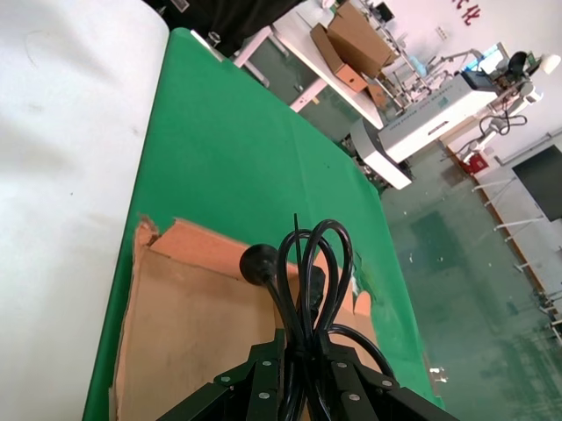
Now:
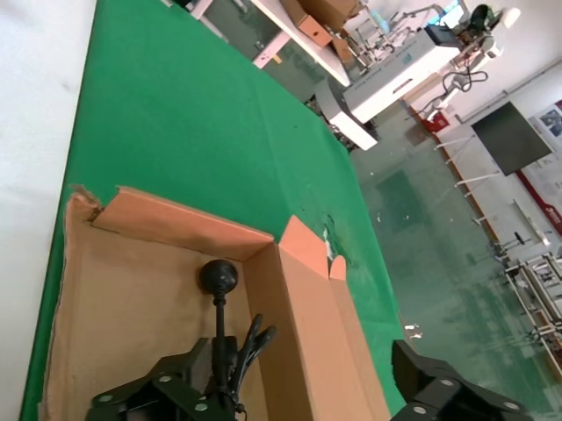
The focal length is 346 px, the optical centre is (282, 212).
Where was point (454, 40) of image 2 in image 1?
[491, 85]
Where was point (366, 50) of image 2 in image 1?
[403, 92]
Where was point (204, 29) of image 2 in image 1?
[248, 78]
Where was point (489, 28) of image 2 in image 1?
[528, 74]
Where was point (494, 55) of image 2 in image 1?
[534, 100]
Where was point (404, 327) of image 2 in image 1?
[429, 369]
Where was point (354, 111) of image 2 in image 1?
[388, 151]
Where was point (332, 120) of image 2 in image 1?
[366, 159]
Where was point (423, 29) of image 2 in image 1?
[460, 73]
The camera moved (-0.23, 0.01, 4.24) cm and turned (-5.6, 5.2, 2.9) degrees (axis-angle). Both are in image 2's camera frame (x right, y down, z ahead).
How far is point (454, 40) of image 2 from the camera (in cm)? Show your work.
Same point in image 1: (491, 85)
Lens distortion: small
Corrected for the turn = (491, 85) rotated by (5.6, -5.2, -2.9) degrees = (451, 43)
Disparity in x = 451 - 454 = -3 px, too small to triangulate
Depth by eye ≈ 252.2 cm
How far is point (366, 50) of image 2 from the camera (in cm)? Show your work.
Same point in image 1: (403, 92)
Lens distortion: small
Corrected for the turn = (403, 92) rotated by (5.6, -5.2, -2.9) degrees = (366, 51)
Disparity in y = 51 - 50 = 1 px, too small to triangulate
Depth by eye ≈ 529.7 cm
